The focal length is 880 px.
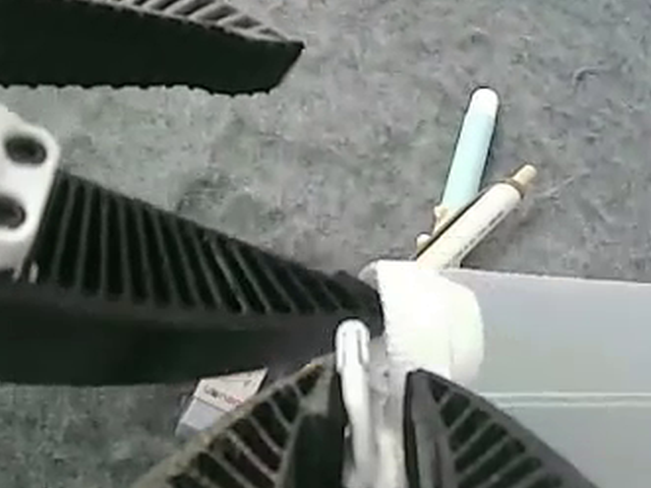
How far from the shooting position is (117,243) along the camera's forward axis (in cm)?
14.3

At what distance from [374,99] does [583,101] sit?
3.33 inches

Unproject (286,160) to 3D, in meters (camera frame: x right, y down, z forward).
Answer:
(-0.013, -0.029, 0.309)

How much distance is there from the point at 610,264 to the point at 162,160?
16.0 cm

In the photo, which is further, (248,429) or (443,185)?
(443,185)

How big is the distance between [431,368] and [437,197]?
0.155 metres

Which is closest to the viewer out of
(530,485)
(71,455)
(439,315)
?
(530,485)

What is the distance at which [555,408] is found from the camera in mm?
178

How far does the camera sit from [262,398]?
0.393 feet

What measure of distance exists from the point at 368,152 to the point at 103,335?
7.57 inches

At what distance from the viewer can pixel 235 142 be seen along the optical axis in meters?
0.309

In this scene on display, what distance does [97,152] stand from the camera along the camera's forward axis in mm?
301

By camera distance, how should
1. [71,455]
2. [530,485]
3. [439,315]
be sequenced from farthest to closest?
[71,455] → [439,315] → [530,485]

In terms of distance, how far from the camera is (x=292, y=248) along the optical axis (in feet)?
0.964

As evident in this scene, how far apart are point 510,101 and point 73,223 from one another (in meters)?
0.228

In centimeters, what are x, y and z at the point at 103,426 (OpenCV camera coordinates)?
(-6.2, 5.1, 26.4)

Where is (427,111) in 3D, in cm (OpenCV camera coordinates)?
(3.8, -4.9, 32.6)

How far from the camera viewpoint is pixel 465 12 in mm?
350

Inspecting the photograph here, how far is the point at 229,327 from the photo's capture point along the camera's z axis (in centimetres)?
14.5

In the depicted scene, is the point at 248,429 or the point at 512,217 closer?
the point at 248,429

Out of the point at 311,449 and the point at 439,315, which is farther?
the point at 439,315

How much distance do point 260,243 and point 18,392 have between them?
0.082 meters

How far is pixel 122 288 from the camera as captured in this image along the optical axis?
13.8 cm
